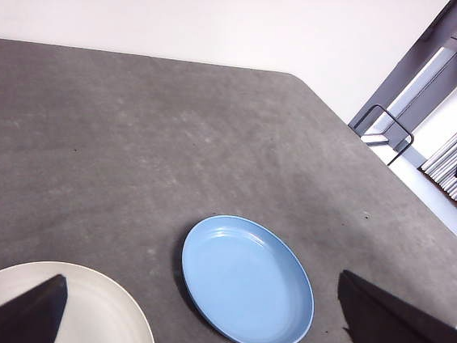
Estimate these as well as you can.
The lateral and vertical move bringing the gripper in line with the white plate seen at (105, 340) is 10.3 centimeters left and 20.6 centimeters down.
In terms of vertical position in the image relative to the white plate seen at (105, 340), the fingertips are further up.
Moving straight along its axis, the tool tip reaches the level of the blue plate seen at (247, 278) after 33.7 centimeters.
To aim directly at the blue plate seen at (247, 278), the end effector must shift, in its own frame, down.
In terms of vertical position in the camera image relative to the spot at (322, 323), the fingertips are further up.
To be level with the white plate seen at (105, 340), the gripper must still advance 20.1 centimeters.
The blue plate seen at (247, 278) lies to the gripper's right.
